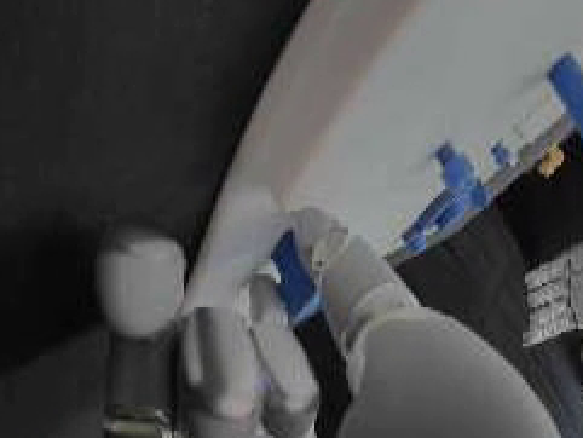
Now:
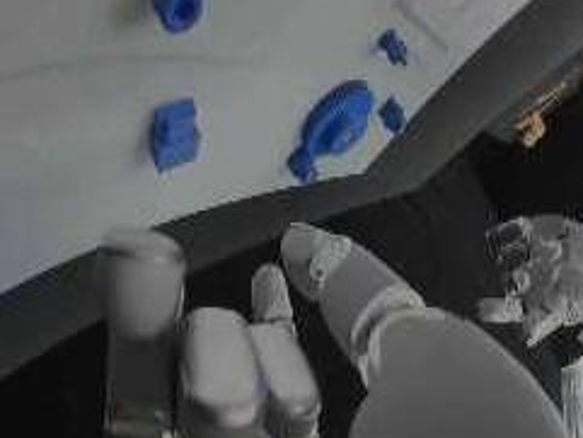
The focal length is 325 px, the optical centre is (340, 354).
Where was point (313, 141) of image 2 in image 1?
[430, 225]
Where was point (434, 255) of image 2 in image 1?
[465, 288]
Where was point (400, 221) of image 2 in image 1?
[434, 257]
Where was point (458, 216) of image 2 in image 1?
[483, 247]
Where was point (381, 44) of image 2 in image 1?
[492, 152]
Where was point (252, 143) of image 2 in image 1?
[391, 229]
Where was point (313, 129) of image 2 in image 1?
[433, 216]
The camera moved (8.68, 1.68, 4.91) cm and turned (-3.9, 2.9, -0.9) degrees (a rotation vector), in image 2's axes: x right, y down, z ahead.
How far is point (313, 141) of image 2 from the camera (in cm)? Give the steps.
In image 1: (430, 225)
Lens distortion: too large to triangulate
Depth by eye ≈ 22.0 cm
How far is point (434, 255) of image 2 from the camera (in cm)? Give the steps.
In image 1: (465, 288)
Lens distortion: too large to triangulate
Depth by eye ≈ 131.2 cm
